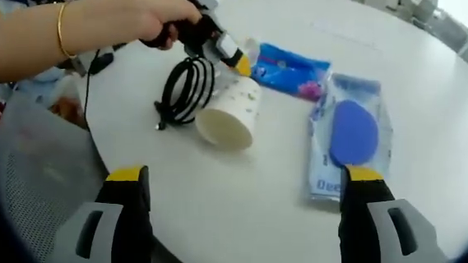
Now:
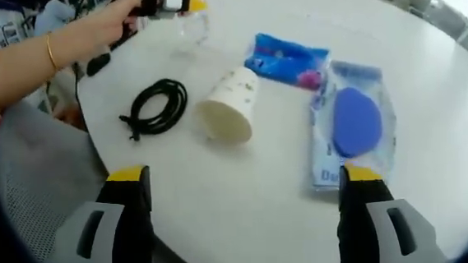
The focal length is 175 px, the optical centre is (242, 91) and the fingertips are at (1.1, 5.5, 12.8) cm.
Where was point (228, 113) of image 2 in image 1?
[230, 121]
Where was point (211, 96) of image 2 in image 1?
[214, 105]
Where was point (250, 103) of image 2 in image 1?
[252, 113]
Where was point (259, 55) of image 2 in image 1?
[262, 64]
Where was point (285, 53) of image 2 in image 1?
[288, 64]
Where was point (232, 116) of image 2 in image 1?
[233, 124]
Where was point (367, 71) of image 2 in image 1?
[366, 84]
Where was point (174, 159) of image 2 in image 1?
[175, 161]
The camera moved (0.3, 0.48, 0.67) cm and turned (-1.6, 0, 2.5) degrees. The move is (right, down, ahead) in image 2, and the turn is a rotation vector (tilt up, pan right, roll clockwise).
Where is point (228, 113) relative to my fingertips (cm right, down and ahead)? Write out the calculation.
In image 1: (230, 121)
Lens distortion: small
Without the rotation = (230, 121) rotated by (1.6, 0, -2.5) degrees = (231, 116)
Disparity in x = 231 - 228 = 3 px, too small to triangulate
Estimated depth ~ 17.2 cm
Right of the camera = (x - centre x) * depth / focal length = (228 - 242) * 17.2 / 175 = -1.4 cm
Down from the camera = (y - centre y) * depth / focal length = (113 - 91) * 17.2 / 175 = 2.2 cm
Offset = (right, down, depth) - fingertips = (-1.4, 2.2, 17.2) - (1.1, 5.5, 12.8) = (-2.5, -3.3, 4.4) cm
Is that point where the fingertips would close? no
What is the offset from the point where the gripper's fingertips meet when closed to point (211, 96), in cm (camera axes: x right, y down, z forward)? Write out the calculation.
In image 1: (214, 105)
Lens distortion: small
Without the rotation = (214, 105) rotated by (1.6, 0, -2.5) degrees = (215, 101)
Disparity in y = 101 - 96 = 5 px, too small to triangulate
Estimated depth ~ 17.3 cm
Right of the camera = (x - centre x) * depth / focal length = (211 - 242) * 17.3 / 175 = -3.1 cm
Down from the camera = (y - centre y) * depth / focal length = (96 - 91) * 17.3 / 175 = 0.5 cm
Offset = (right, down, depth) - fingertips = (-3.1, 0.5, 17.3) - (1.1, 5.5, 12.8) = (-4.2, -5.0, 4.5) cm
Is that point where the fingertips would close? no
